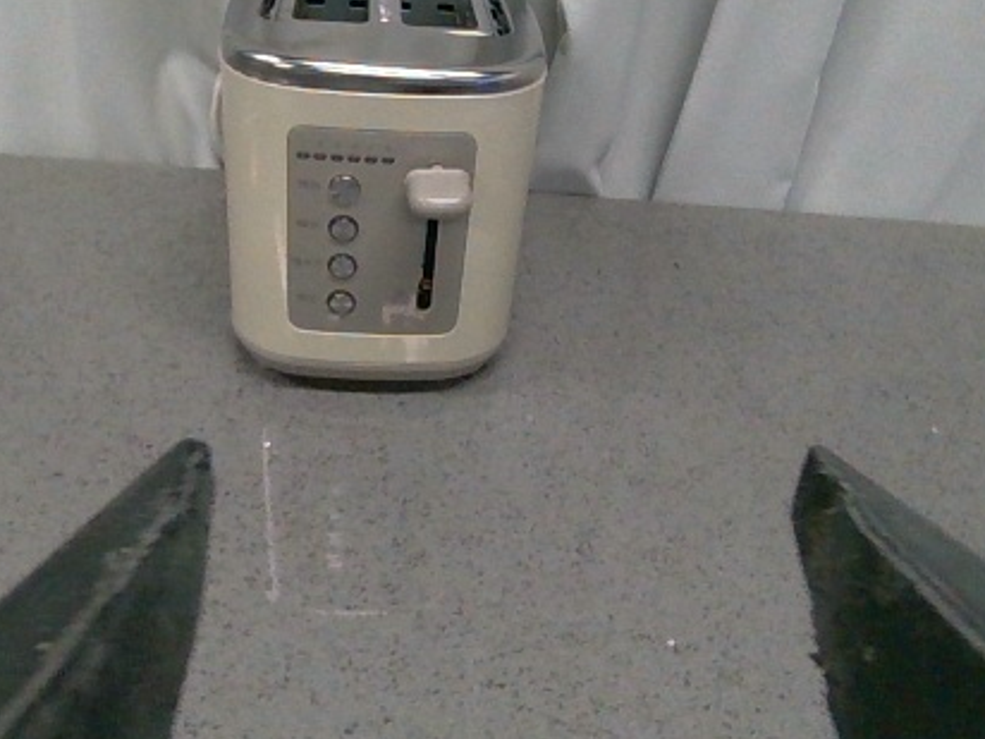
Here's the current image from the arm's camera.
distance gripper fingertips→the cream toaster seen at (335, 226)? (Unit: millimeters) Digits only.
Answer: 349
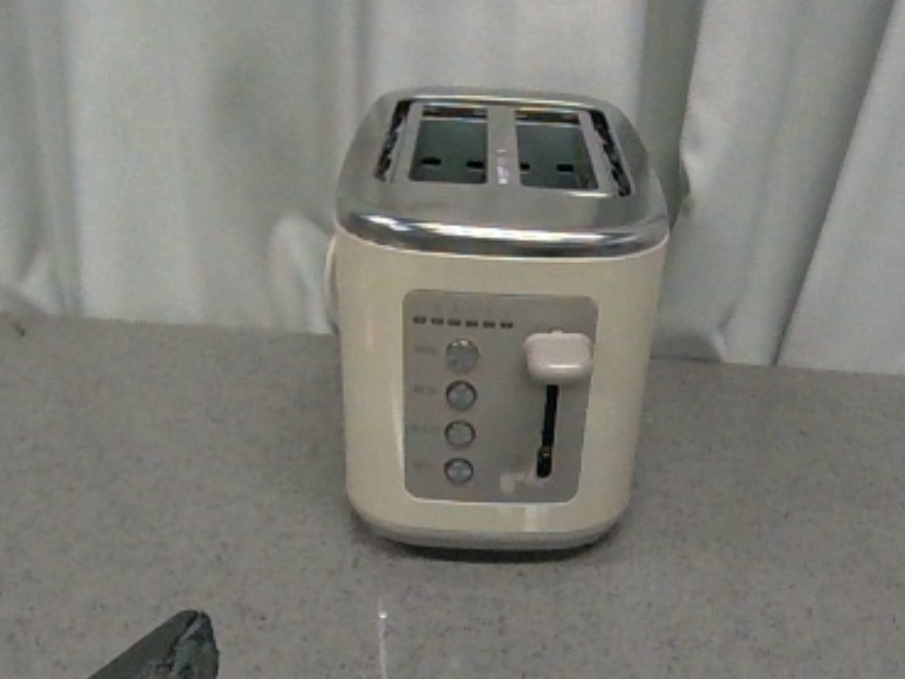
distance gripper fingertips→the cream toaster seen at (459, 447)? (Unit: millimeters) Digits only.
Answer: 362
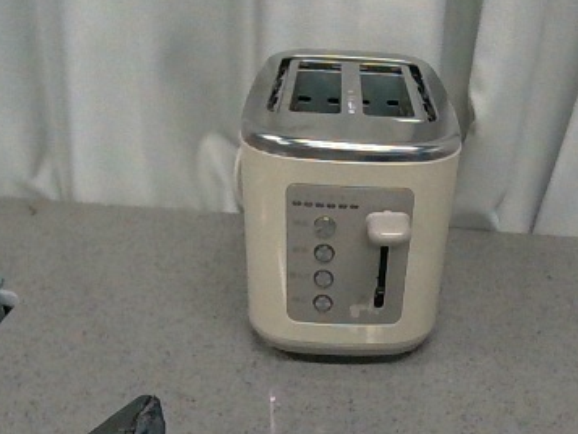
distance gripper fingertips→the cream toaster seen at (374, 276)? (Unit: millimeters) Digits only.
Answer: 357
